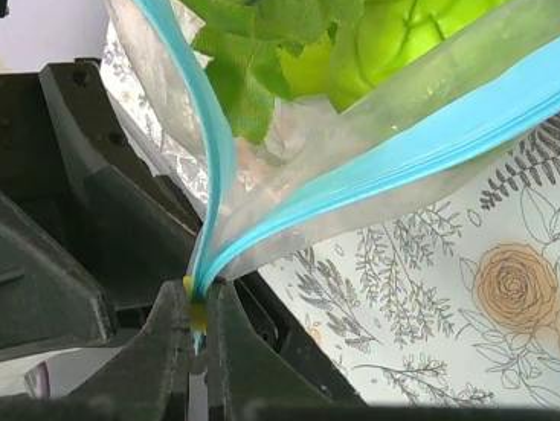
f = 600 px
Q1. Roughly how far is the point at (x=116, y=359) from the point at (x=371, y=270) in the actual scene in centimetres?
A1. 25.7 cm.

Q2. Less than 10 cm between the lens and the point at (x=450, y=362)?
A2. No.

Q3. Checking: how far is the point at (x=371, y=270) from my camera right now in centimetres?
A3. 33.8 cm.

